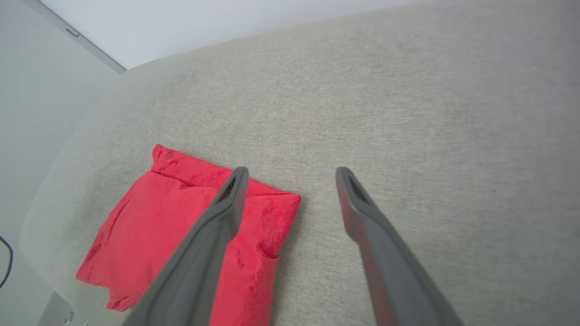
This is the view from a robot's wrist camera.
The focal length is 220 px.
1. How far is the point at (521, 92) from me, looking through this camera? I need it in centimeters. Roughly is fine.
18
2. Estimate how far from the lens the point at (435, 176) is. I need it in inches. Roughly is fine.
7
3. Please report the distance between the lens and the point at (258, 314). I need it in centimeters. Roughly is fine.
16
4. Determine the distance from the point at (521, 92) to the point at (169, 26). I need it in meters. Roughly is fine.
0.80
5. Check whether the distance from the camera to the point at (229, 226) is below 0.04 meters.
No
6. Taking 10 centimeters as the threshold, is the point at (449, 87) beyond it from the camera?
Yes
